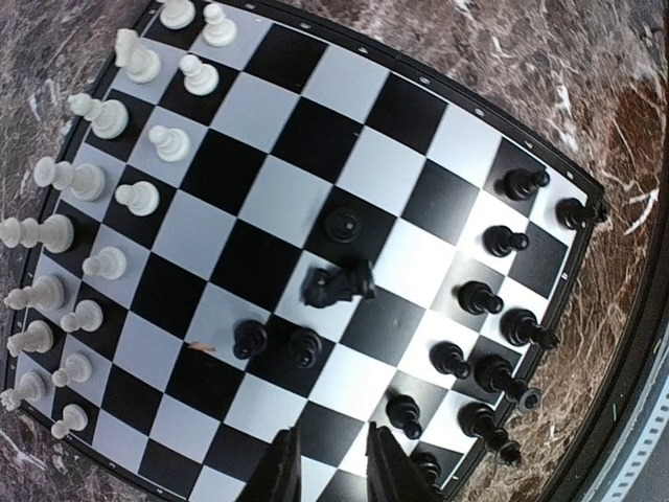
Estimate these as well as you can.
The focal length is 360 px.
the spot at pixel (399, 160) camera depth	158 millimetres
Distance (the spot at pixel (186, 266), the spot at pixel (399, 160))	108 millimetres
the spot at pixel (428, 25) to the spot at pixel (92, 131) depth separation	22 millimetres
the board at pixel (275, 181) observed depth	155 millimetres
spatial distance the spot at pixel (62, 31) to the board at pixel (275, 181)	190 millimetres
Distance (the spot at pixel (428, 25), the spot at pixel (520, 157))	92 millimetres
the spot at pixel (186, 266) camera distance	155 millimetres
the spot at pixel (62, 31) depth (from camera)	161 millimetres
